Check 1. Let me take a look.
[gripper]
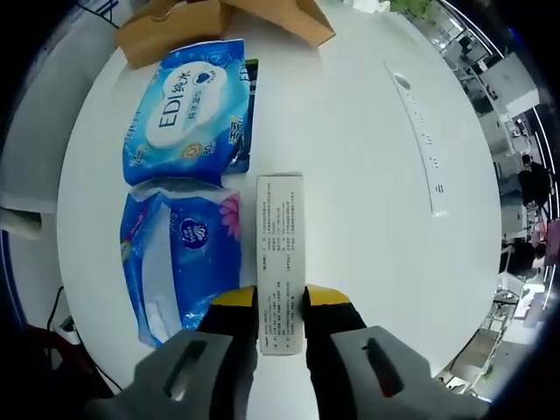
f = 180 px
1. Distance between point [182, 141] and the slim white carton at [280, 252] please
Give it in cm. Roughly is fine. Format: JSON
{"answer_cm": 11}
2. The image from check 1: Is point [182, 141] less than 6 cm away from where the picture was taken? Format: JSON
{"answer": false}
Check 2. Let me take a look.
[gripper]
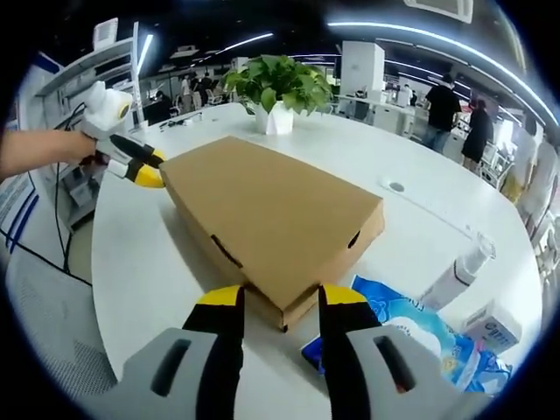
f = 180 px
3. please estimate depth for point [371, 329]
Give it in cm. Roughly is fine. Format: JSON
{"answer_cm": 6}
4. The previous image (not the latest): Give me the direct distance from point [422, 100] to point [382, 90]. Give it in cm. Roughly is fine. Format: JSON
{"answer_cm": 13}
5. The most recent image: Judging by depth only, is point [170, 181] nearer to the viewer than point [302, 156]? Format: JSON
{"answer": true}
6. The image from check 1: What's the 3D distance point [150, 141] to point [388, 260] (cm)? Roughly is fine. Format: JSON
{"answer_cm": 27}
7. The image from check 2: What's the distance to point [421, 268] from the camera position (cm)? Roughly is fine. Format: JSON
{"answer_cm": 20}
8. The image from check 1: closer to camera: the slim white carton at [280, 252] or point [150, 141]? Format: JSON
{"answer": "slim white carton at [280, 252]"}
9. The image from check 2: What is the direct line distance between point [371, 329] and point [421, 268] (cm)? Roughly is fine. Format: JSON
{"answer_cm": 22}
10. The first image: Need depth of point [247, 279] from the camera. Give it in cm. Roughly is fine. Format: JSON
{"answer_cm": 15}
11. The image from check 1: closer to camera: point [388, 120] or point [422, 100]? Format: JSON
{"answer": "point [388, 120]"}
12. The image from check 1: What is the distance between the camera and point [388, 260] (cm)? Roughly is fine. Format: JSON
{"answer_cm": 18}
